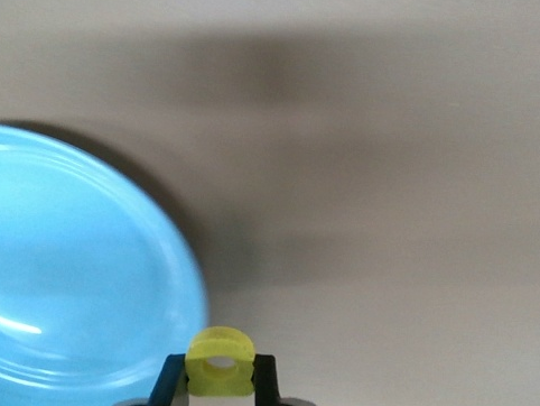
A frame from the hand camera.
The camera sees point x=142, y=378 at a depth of 264 mm.
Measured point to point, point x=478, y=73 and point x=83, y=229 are 209 mm apart.
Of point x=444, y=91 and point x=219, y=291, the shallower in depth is point x=444, y=91.
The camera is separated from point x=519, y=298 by 260 mm.
